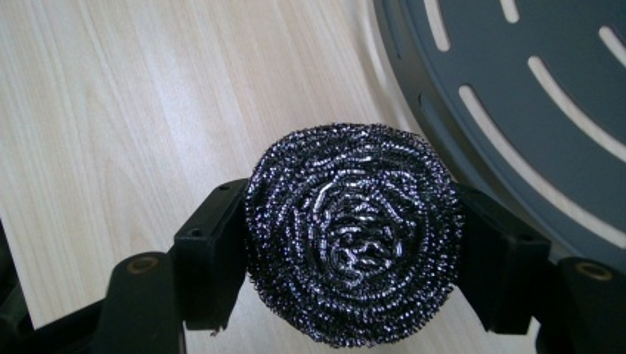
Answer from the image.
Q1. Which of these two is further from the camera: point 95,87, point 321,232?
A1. Point 95,87, I'd say.

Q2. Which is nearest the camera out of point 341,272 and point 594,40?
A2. Point 341,272, it seems.

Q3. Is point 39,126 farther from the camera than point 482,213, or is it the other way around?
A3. That would be point 39,126.

